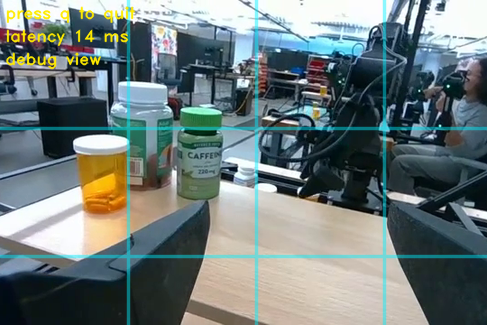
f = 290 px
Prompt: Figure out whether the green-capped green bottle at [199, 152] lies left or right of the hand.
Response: Left

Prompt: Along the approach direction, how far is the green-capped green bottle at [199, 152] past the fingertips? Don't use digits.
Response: Twenty centimetres

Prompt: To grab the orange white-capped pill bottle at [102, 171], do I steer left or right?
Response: Left

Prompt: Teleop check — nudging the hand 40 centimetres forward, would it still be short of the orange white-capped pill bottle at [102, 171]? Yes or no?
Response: No

